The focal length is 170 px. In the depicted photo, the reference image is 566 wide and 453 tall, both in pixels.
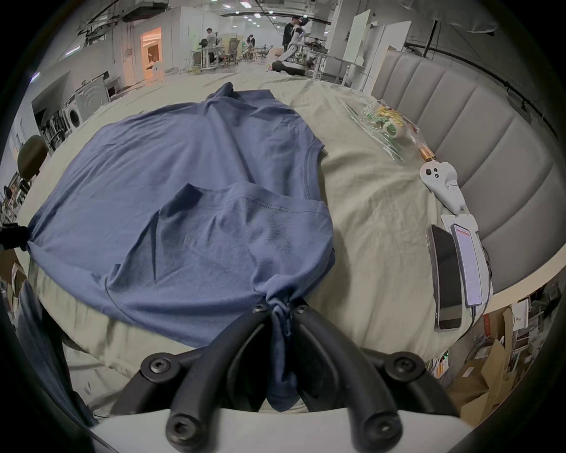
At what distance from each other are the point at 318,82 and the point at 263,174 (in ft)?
2.684

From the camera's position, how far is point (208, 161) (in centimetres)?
21.1

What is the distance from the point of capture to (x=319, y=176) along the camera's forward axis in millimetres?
222

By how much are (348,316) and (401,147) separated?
0.429 m

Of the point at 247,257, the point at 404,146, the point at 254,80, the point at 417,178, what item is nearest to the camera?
the point at 247,257

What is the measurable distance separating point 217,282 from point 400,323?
0.625 ft

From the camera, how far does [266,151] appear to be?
0.236 meters

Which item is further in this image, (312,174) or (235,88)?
(235,88)

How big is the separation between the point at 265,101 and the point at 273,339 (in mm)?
463

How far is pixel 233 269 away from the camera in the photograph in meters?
0.131

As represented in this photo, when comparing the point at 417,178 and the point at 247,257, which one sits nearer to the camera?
the point at 247,257

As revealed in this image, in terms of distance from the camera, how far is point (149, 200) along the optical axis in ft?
0.546

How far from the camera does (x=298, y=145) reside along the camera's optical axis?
0.823 ft

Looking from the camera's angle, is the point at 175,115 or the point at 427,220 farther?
the point at 175,115

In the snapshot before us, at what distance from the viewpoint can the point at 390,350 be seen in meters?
0.117

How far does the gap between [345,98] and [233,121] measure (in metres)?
0.503

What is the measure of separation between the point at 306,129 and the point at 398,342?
0.351 meters

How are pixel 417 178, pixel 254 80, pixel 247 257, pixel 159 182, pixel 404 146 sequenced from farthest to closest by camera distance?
1. pixel 254 80
2. pixel 404 146
3. pixel 417 178
4. pixel 159 182
5. pixel 247 257

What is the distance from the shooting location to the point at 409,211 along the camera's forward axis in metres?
0.220

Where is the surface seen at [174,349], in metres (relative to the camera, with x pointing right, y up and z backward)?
(-0.093, -0.105, -0.097)

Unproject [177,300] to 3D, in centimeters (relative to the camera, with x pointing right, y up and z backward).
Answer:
(-8.5, -5.9, -10.8)

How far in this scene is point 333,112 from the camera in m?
0.375

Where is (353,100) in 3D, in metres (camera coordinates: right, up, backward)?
(0.282, 0.503, -0.505)
